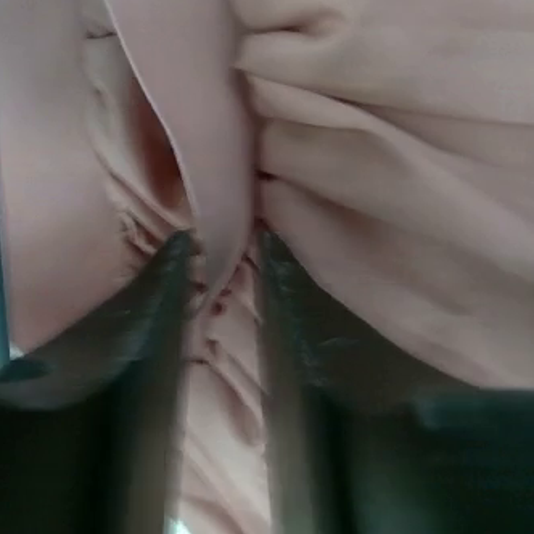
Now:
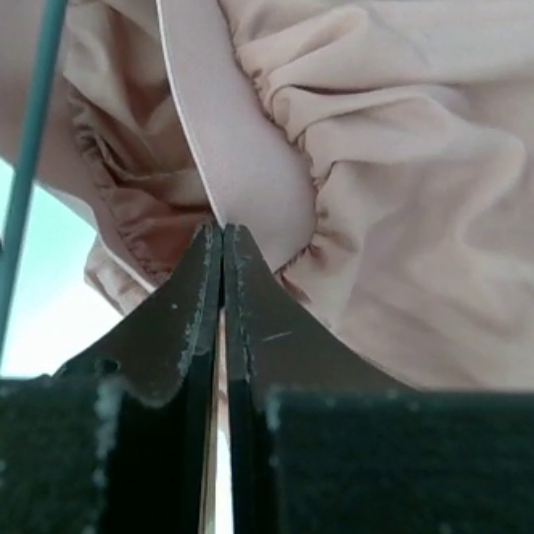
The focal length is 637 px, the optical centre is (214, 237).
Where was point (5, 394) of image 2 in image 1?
on the gripper
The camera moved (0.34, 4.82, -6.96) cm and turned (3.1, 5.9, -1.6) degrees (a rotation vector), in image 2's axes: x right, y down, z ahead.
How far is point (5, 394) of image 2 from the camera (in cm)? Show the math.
Same point in image 1: it moves with the camera, so can't triangulate
Estimated depth ≈ 3.7 cm
